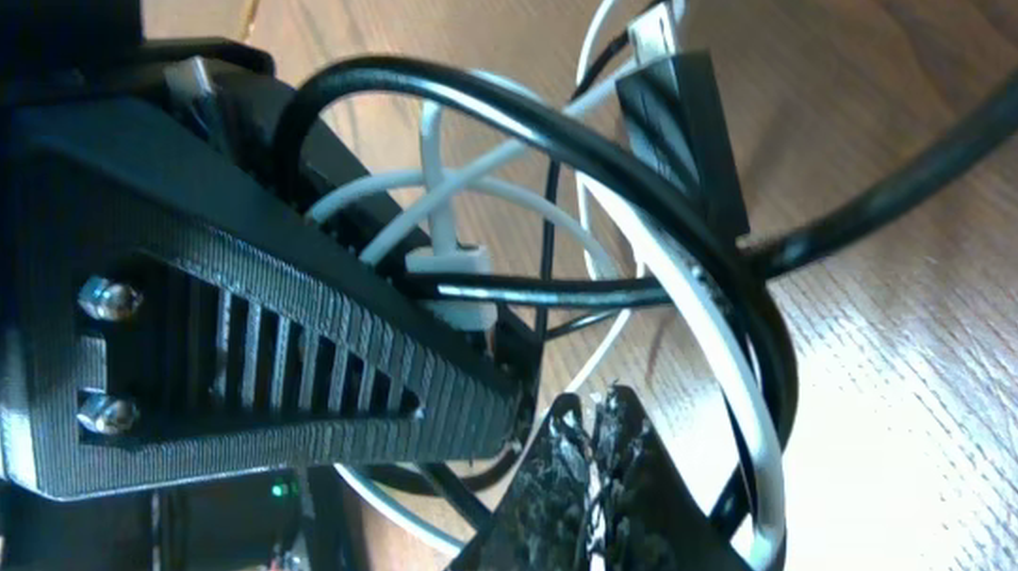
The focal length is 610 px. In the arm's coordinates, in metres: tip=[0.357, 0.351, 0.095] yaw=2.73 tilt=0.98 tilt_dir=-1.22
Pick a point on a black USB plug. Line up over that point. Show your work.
Black USB plug: at (670, 100)
Where the gripper would land: (849, 418)
Error right in the image ≈ 0.024 m, ignoring height (the point only appears left of the landing spot because of the viewpoint)
Error up in the image ≈ 0.049 m
Image right, in the arm's axes = (cos(yaw), sin(yaw)) = (cos(2.73), sin(2.73)) = (-0.916, 0.400)
Image up, in the arm's axes = (-sin(yaw), cos(yaw)) = (-0.400, -0.916)
Move = error right × image right + error up × image up = 0.024 × (-0.916, 0.400) + 0.049 × (-0.400, -0.916) = (-0.042, -0.035) m
New position = tip + move = (0.357, 0.351) + (-0.042, -0.035) = (0.315, 0.316) m
Length of the move = √((-0.042)² + (-0.035)²) = 0.055 m
Already lined up (within 0.02 m)? 0.055 ≥ 0.02, so no
